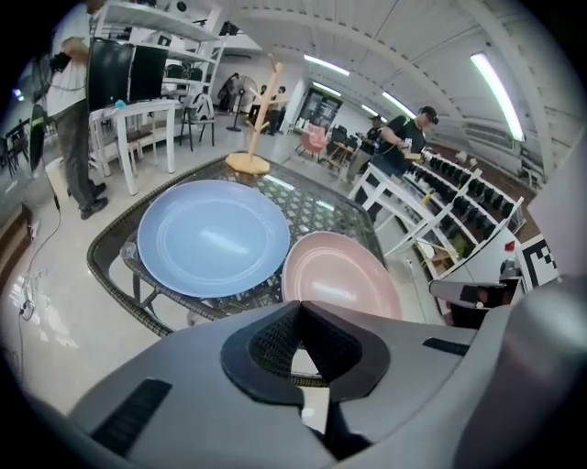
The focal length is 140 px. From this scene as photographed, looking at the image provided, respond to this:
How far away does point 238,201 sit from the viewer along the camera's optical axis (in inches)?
11.70

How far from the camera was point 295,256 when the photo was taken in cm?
22.4

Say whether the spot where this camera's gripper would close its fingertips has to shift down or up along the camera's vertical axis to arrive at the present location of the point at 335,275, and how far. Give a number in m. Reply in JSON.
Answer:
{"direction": "down", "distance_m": 0.025}

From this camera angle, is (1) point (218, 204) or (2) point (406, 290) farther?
(2) point (406, 290)

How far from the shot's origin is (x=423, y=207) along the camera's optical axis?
3.746ft

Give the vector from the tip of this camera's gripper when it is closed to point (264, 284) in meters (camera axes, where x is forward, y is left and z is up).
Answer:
(0.106, 0.063, -0.030)

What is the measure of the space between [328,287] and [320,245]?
86mm

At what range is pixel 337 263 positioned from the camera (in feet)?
0.875

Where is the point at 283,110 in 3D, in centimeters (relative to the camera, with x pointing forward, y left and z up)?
(403.2, 52.3, 448.3)

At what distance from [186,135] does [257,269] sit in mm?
3111

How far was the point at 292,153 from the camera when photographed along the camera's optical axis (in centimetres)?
317.6

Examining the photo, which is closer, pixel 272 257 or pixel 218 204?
pixel 272 257

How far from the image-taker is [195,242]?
0.200 m

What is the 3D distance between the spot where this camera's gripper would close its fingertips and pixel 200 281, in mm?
152

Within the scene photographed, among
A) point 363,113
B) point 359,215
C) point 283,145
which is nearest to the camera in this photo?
point 359,215

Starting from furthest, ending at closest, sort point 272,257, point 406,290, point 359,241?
point 406,290 → point 359,241 → point 272,257

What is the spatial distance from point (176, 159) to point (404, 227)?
4559 mm

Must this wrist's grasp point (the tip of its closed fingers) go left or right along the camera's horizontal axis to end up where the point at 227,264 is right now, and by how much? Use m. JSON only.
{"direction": "left", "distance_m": 0.120}

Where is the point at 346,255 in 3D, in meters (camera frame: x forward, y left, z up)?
(0.276, -0.099, -0.044)

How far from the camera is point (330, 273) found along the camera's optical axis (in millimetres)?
252

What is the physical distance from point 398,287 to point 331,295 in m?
1.704

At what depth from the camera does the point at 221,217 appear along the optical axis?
256mm

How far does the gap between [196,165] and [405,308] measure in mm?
3001

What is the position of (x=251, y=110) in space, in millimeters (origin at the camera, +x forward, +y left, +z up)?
(3739, 1615, 4298)

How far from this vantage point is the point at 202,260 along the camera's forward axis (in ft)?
0.611

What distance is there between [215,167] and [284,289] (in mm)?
422

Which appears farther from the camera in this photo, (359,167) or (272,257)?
(359,167)
